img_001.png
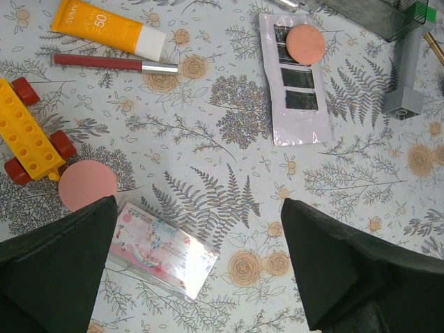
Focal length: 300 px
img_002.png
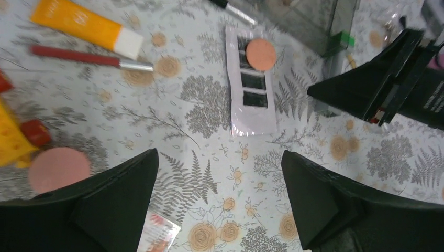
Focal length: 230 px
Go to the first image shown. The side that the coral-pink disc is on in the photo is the left.
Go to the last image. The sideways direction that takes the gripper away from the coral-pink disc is right.
